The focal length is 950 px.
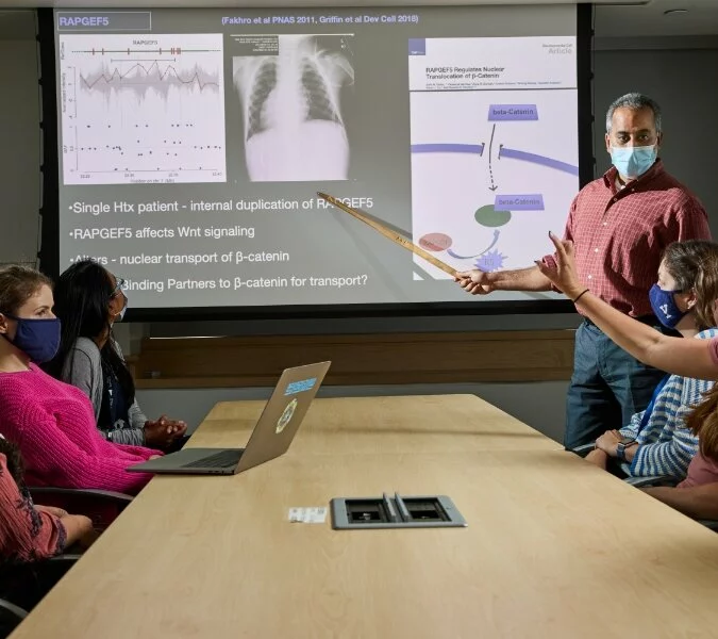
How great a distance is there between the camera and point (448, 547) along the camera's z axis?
156 centimetres

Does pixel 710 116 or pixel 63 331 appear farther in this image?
pixel 710 116

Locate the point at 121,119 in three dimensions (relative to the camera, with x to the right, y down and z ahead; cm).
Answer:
(-120, -101, 479)

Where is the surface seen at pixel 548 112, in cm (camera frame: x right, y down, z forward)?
(97, -106, 483)

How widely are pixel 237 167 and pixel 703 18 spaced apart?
8.45ft

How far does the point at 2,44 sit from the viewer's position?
16.9ft

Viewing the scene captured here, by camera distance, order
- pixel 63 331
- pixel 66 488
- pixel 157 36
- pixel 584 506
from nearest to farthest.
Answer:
pixel 584 506, pixel 66 488, pixel 63 331, pixel 157 36

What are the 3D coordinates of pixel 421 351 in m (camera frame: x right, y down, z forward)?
(0.34, 0.17, 5.09)

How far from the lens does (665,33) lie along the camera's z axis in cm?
527

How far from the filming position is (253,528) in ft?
5.65

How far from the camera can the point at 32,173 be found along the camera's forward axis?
522 cm

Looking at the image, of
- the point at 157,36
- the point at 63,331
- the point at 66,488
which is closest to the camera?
the point at 66,488

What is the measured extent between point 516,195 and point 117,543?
360 centimetres

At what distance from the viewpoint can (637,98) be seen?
3.63m

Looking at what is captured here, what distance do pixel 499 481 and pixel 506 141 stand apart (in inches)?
121

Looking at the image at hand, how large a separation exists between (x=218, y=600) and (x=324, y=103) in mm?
3813

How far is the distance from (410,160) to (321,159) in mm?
451

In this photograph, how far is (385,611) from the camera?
49.6 inches

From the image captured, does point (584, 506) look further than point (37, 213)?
No

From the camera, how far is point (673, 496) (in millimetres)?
2273

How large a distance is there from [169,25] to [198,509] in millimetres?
3494

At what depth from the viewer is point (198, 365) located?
5.02 m

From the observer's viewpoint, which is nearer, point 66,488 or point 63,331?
point 66,488
